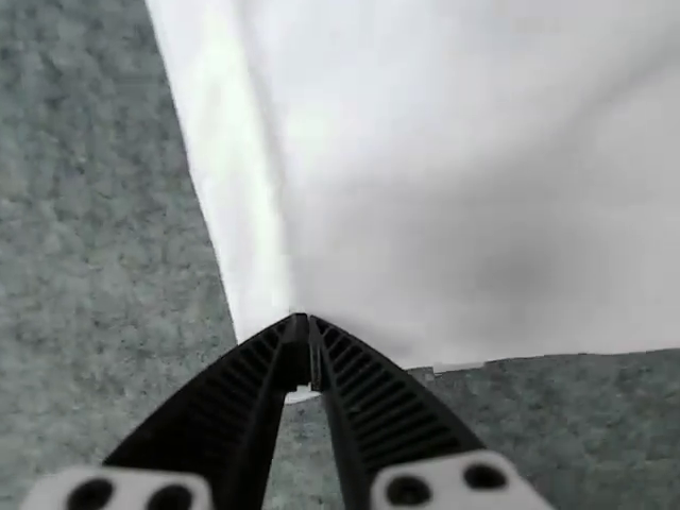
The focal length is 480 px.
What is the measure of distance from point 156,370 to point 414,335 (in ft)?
0.26

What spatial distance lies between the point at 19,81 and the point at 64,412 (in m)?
0.10

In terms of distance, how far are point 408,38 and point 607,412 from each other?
128 millimetres

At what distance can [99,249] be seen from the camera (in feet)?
0.43

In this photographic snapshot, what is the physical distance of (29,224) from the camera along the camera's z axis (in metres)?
0.13

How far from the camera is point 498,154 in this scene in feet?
0.39

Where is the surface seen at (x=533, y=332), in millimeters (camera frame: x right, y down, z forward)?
(60, 24, 140)

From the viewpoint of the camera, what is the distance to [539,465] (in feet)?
0.53

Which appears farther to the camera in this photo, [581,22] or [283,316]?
[283,316]

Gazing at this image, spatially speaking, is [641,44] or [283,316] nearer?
[641,44]

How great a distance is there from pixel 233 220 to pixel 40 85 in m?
0.05

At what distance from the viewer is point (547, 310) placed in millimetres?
137

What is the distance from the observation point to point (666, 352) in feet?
0.47

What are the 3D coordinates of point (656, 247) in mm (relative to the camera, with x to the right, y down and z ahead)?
(87, -1, 129)

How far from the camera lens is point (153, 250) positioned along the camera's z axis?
0.426ft

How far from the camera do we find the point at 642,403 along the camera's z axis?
149 mm

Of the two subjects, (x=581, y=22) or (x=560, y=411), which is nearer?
(x=581, y=22)

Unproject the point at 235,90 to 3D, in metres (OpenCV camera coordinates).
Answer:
(-0.022, -0.037, 0.113)

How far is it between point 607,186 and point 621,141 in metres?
0.01

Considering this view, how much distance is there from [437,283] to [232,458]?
75mm

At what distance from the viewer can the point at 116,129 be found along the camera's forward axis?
0.383ft
